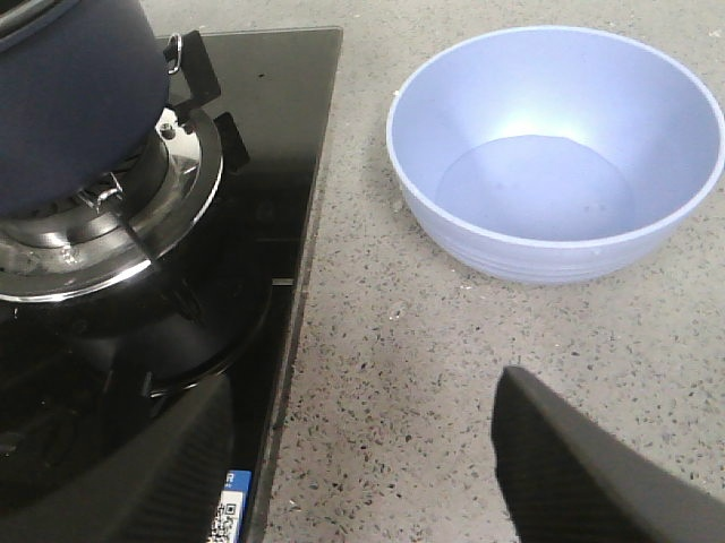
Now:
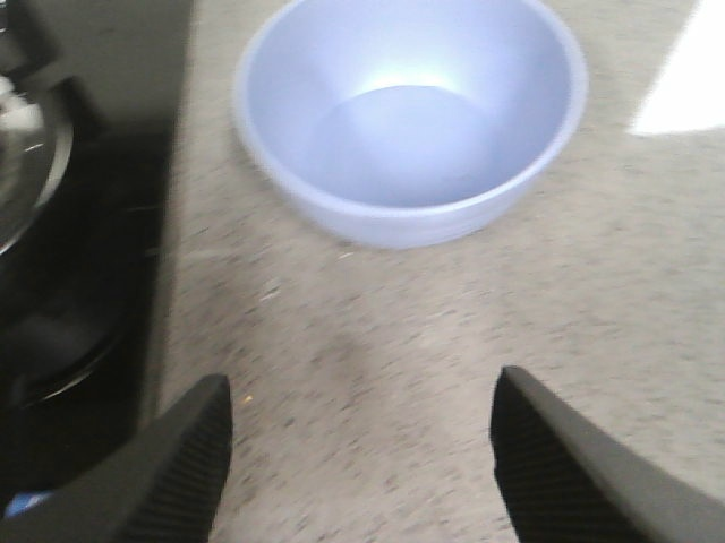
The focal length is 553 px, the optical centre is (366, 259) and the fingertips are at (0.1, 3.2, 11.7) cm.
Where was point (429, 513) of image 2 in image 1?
out of view
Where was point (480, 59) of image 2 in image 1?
[614, 114]
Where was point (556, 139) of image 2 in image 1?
[698, 194]
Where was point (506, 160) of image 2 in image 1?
[640, 211]
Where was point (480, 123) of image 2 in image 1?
[610, 176]
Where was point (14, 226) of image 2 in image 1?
[174, 233]
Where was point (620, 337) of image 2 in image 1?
out of view
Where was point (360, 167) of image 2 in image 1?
[487, 207]
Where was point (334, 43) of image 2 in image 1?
[472, 93]
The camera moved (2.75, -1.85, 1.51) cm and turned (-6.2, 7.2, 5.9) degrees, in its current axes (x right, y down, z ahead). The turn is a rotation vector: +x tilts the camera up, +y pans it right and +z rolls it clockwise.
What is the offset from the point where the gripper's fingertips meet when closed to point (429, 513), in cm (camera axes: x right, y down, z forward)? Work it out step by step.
In image 1: out of view, so can't triangulate
Depth ≈ 22.4 cm
Right of the camera = (x - centre x) * depth / focal length = (429 - 366) * 22.4 / 553 = 2.6 cm
Down from the camera = (y - centre y) * depth / focal length = (513 - 259) * 22.4 / 553 = 10.3 cm
Offset = (right, down, depth) - fingertips = (2.6, 10.3, 22.4) - (0.1, 3.2, 11.7) = (2.5, 7.1, 10.7) cm
Would closing now pinch that exact spot? no
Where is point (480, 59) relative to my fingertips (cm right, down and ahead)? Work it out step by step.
In image 1: (614, 114)
Lens distortion: small
With the camera's turn undone = (614, 114) rotated by (6.2, -7.2, -5.9) degrees = (523, 35)
Parallax in x = 523 - 480 = 43 px
Pixels from centre = 523 - 366 = 157 px
Depth = (focal length * move right - pixels from centre * move ahead) / parallax = (553 * 2.75 - 157 * 1.51) / 43 = (1520.75 - 237.07) / 43 = 1283.68 / 43 = 29.9 cm
Right of the camera = (x - centre x) * depth / focal length = (480 - 366) * 29.9 / 553 = 6.2 cm
Down from the camera = (y - centre y) * depth / focal length = (59 - 259) * 29.9 / 553 = -10.8 cm
Offset = (right, down, depth) - fingertips = (6.2, -10.8, 29.9) - (0.1, 3.2, 11.7) = (6.1, -14.0, 18.2) cm
Would closing now pinch that exact spot? no
